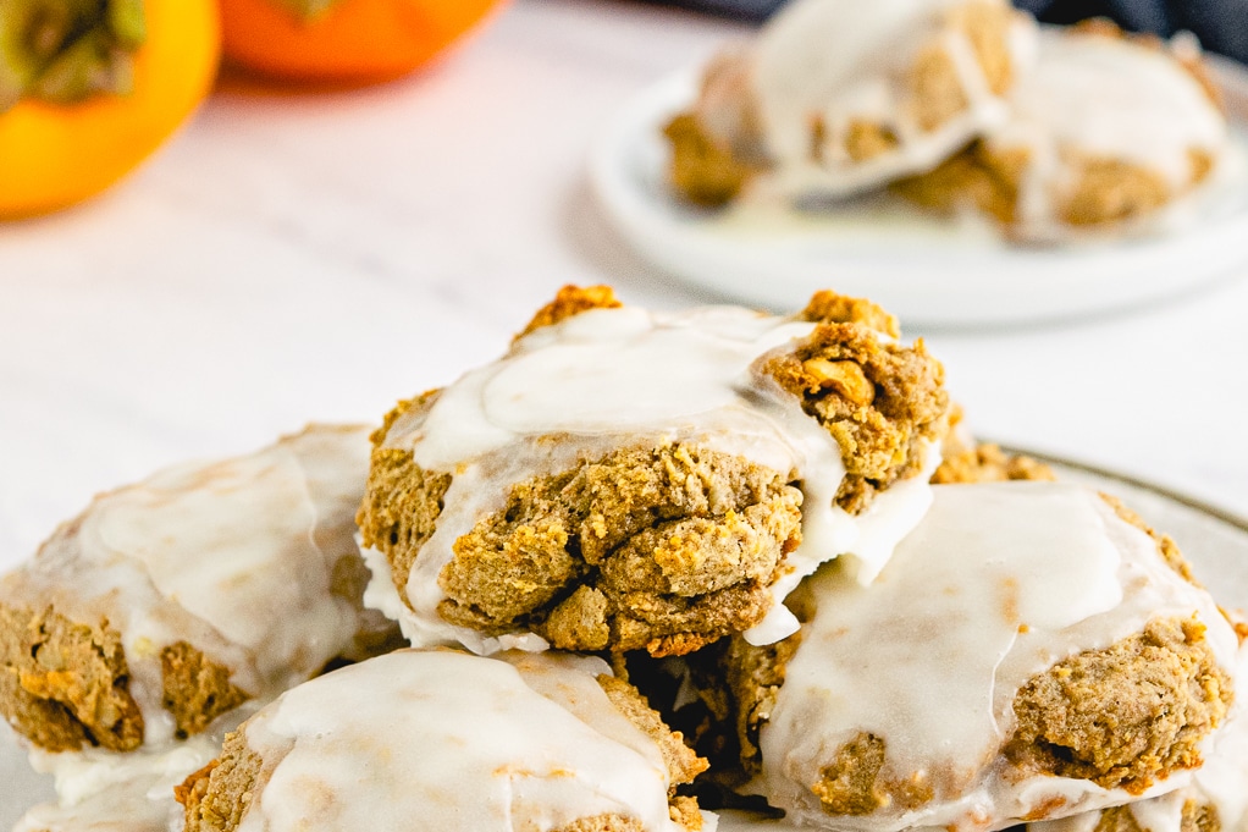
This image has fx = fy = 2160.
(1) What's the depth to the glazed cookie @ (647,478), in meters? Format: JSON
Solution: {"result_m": 0.236}
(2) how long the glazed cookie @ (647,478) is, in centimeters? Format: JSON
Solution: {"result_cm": 6.7}
